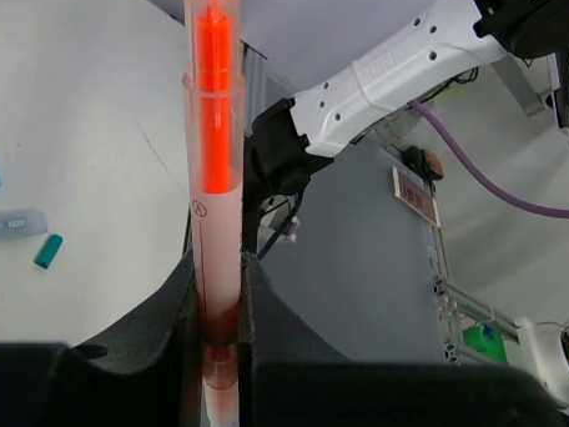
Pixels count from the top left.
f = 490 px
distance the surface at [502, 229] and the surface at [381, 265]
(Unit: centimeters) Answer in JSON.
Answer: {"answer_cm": 76}
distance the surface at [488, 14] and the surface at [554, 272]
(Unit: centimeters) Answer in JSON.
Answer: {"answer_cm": 147}
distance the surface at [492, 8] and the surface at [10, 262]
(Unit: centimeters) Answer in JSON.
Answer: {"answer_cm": 44}
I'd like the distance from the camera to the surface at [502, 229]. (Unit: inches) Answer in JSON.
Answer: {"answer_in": 56}
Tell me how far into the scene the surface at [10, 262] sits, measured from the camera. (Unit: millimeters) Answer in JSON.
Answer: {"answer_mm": 389}
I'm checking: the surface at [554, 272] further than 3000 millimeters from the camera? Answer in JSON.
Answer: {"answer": false}
